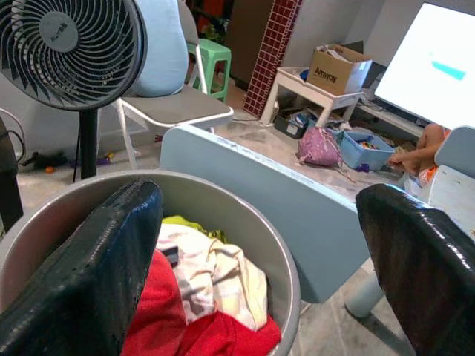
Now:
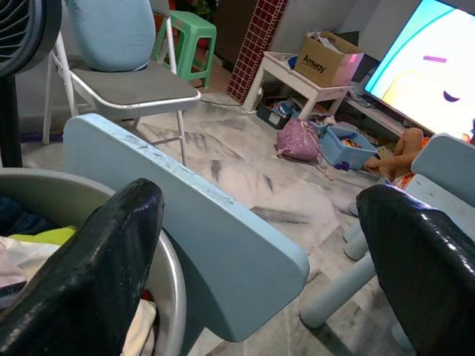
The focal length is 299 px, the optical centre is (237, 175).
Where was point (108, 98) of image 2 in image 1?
[159, 119]
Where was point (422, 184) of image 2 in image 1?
[448, 173]
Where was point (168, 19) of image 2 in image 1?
[197, 47]
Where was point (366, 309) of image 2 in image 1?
hidden
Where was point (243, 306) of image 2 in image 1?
[327, 269]
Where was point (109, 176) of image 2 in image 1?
[204, 173]
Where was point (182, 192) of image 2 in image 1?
[272, 177]
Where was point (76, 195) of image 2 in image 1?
[183, 189]
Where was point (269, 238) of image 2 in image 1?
[348, 206]
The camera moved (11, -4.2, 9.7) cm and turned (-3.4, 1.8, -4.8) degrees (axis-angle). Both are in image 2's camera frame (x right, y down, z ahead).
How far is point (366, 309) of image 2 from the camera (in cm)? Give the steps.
In image 1: hidden, so can't triangulate
Estimated depth: about 118.6 cm
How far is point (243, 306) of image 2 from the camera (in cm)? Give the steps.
In image 1: (327, 269)
Lens distortion: small
With the camera's turn undone = (327, 269) rotated by (3.4, -1.8, 4.8) degrees = (308, 256)
Shift in x = 308 - 243 = 65 px
Pixels from centre = 308 - 237 = 71 px
Depth = (focal length * move right - pixels from centre * move ahead) / shift = (299 * 11 - 71 * 9.7) / 65 = (3289 - 688.7) / 65 = 2600.3 / 65 = 40.0 cm
